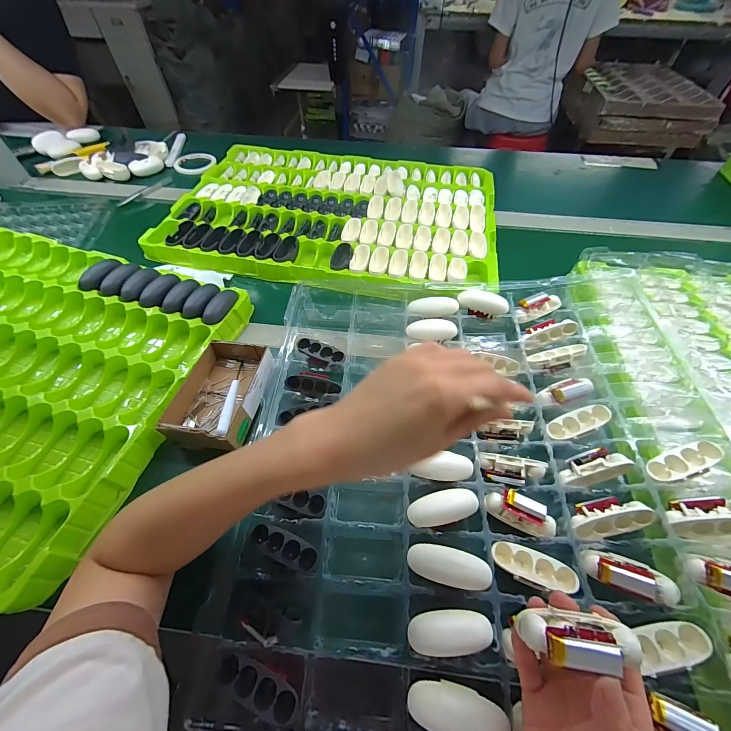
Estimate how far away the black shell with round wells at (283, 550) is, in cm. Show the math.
Edges: (251, 531), (315, 564)
Physical size ≈ 6.3 cm
Size in pixels = √((315 − 251)² + (564 − 531)²) = 72 px
Focal length ≈ 320 px
Depth = focal length × physical size ÷ size in pixels = 320 × 6.3 ÷ 72 = 28.0 cm
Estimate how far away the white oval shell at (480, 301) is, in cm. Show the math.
Edges: (457, 295), (509, 308)
Physical size ≈ 7.2 cm
Size in pixels = √((509 − 457)² + (308 − 295)²) = 54 px
Depth = focal length × physical size ÷ size in pixels = 320 × 7.2 ÷ 54 = 42.7 cm
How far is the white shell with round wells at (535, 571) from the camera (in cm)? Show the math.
Edges: (490, 551), (579, 587)
Physical size ≈ 8.1 cm
Size in pixels = √((579 − 490)² + (587 − 551)²) = 96 px
Depth = focal length × physical size ÷ size in pixels = 320 × 8.1 ÷ 96 = 27.0 cm
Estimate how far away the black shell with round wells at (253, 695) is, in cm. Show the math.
Edges: (220, 661), (297, 714)
Physical size ≈ 6.6 cm
Size in pixels = √((297 − 220)² + (714 − 661)²) = 93 px
Depth = focal length × physical size ÷ size in pixels = 320 × 6.6 ÷ 93 = 22.7 cm
